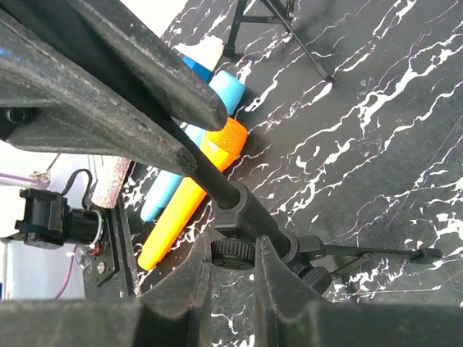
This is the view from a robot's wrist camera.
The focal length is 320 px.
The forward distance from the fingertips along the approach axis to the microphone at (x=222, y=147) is 19.8 centimetres.
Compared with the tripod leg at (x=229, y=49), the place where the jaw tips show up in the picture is lower.
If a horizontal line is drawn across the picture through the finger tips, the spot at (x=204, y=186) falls above it.
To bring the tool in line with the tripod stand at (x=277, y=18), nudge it right.
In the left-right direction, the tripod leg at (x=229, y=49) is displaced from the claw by 1.4 centimetres to the left.
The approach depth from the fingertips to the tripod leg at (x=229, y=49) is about 35.4 centimetres.
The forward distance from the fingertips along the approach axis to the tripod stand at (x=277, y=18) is 32.4 centimetres.
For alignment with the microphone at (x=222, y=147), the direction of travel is left.
